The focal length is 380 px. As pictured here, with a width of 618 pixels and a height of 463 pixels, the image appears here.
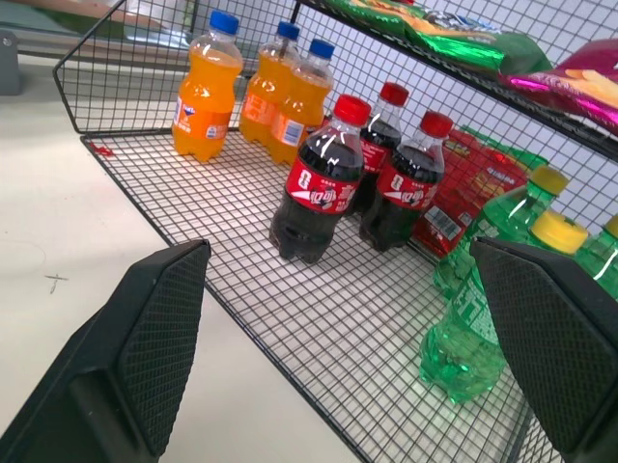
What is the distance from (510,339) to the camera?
0.273 ft

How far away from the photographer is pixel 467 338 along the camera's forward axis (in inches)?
11.80

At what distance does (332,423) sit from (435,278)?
9.19 inches

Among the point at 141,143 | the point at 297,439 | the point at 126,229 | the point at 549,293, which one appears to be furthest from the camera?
the point at 141,143

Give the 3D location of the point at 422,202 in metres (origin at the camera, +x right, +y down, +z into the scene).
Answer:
(0.134, -0.031, 0.427)

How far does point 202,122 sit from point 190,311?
396mm

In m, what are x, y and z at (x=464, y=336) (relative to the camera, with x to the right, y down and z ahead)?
(0.130, 0.086, 0.301)

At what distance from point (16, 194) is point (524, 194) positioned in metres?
0.438

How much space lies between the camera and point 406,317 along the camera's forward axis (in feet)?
1.205

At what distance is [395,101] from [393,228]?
0.492ft

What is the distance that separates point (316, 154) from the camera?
13.37 inches

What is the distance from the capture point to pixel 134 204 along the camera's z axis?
0.361 meters

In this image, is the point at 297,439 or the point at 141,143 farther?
the point at 141,143

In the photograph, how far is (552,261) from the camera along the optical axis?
0.247 feet

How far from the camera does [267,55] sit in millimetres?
495

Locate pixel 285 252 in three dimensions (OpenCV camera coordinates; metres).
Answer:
(-0.018, 0.023, 0.371)

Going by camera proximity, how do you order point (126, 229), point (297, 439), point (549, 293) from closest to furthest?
point (549, 293), point (297, 439), point (126, 229)

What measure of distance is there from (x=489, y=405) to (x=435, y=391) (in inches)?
1.84

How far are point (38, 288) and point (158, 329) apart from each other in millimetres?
250

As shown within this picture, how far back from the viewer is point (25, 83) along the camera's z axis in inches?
18.17

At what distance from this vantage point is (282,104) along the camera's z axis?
1.681ft

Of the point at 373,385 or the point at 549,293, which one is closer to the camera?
the point at 549,293

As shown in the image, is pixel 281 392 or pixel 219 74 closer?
pixel 281 392
